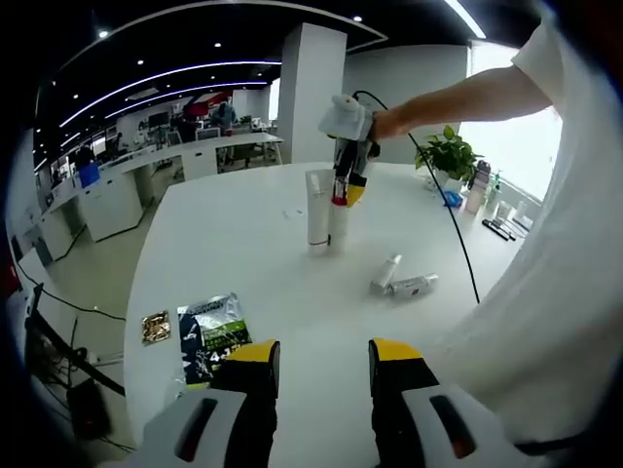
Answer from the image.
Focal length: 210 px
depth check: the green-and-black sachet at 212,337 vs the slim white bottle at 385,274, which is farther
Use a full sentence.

Given the green-and-black sachet at 212,337 and the slim white bottle at 385,274, the farther one from the lens is the slim white bottle.

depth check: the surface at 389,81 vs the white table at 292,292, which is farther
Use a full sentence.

Given the surface at 389,81 and the white table at 292,292, the farther one from the lens is the surface at 389,81.

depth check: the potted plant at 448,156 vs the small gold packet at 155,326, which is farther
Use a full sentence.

Given the potted plant at 448,156 and the small gold packet at 155,326, the farther one from the lens is the potted plant.

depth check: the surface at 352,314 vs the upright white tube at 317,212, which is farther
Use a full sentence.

Given the surface at 352,314 and the upright white tube at 317,212, the farther one from the lens is the upright white tube at 317,212.

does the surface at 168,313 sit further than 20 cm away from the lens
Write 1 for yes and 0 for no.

1

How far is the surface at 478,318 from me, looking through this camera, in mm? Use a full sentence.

The distance from the camera to the surface at 478,318 is 319 mm.

